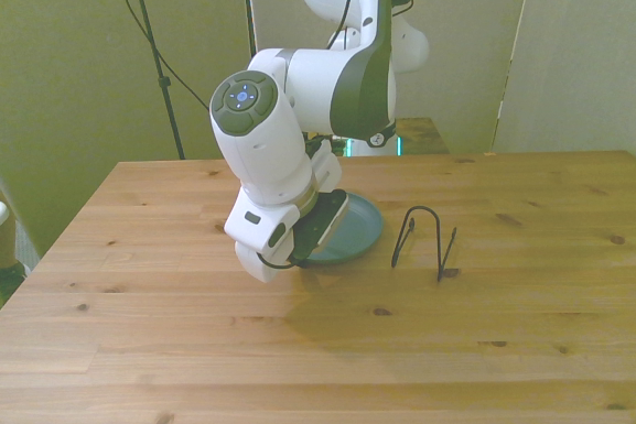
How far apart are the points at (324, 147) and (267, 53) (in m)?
0.159
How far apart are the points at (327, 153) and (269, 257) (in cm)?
15.9
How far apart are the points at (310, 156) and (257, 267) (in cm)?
15.8
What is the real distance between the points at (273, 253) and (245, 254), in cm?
4.2
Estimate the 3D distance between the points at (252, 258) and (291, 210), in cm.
7.9
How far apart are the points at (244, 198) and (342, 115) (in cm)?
16.1
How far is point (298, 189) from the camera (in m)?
0.494
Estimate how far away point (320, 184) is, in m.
0.598
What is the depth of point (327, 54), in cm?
47.1
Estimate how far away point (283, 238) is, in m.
0.566
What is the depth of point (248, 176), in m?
0.454
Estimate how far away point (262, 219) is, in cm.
50.8
